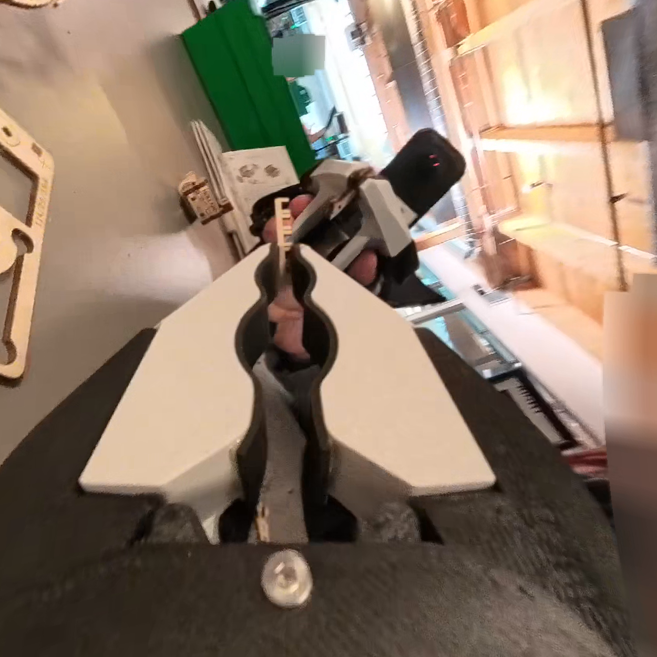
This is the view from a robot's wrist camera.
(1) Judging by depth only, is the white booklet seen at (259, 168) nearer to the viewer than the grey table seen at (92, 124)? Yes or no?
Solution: no
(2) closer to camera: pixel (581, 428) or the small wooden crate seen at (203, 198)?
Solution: the small wooden crate seen at (203, 198)
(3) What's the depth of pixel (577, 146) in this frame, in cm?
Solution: 394.9 centimeters
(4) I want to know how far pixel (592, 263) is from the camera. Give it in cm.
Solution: 446.4 centimeters
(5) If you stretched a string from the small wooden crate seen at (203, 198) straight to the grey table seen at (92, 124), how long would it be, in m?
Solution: 0.089 meters
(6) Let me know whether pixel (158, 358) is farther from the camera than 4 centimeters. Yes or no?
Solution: yes
